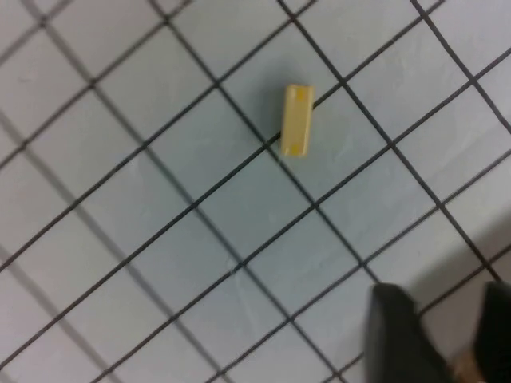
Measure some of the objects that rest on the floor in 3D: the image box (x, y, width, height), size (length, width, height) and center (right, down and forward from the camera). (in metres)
- yellow rectangular block: [281, 85, 33, 71]; [0.035, 0.014, 0.021]; [0.021, -0.036, 0.251] m

